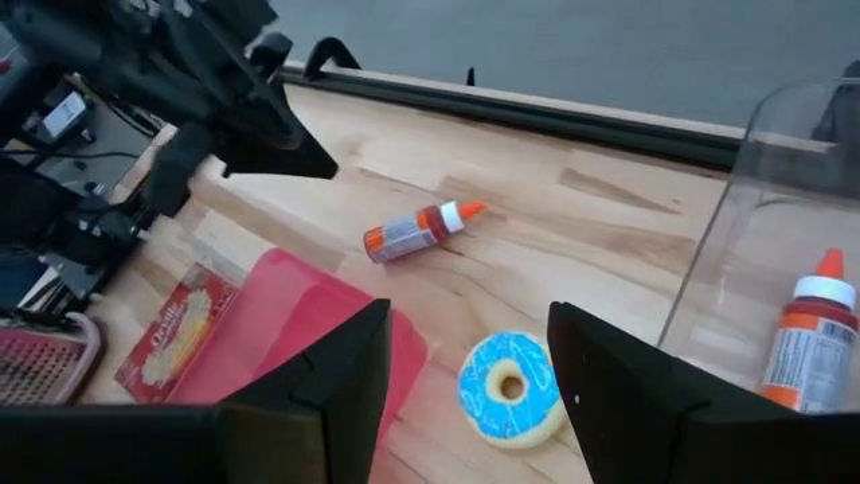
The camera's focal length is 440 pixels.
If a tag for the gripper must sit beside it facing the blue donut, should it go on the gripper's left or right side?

right

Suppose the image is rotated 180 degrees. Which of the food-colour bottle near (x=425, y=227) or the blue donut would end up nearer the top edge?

the blue donut

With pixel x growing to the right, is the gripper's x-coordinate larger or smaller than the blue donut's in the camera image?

smaller

